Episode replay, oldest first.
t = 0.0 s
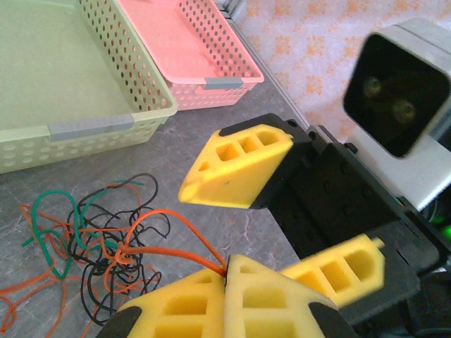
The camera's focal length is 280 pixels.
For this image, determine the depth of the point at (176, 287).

about 7.2 cm

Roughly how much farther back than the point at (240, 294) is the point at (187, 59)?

about 46.0 cm

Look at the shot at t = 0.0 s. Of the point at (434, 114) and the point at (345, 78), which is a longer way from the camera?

the point at (345, 78)

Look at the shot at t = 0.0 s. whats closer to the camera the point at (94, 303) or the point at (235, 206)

the point at (235, 206)

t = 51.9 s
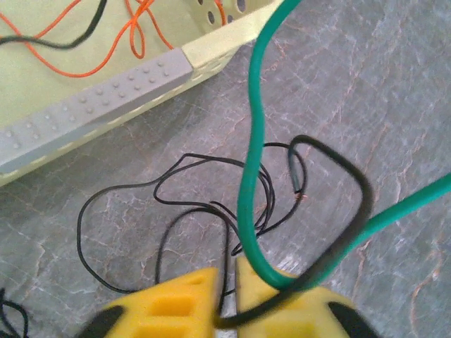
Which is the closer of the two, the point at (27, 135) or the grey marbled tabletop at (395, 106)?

the point at (27, 135)

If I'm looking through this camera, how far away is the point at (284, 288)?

about 6.2 cm

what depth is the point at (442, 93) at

about 27.2 cm

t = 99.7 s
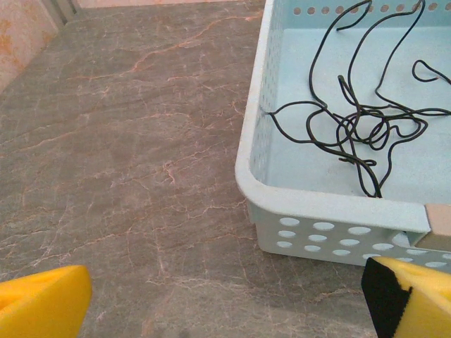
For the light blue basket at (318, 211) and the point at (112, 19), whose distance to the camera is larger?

the point at (112, 19)

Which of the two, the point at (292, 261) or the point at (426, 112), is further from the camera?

the point at (426, 112)

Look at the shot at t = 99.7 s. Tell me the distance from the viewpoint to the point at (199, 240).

about 18.1 cm

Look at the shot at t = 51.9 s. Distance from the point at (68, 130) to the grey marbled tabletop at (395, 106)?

about 26.8 cm

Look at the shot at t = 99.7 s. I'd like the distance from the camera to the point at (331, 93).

about 24.6 cm

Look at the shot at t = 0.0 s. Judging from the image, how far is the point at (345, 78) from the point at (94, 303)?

about 66.8 cm

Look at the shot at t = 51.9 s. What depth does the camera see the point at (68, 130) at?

about 9.5 cm

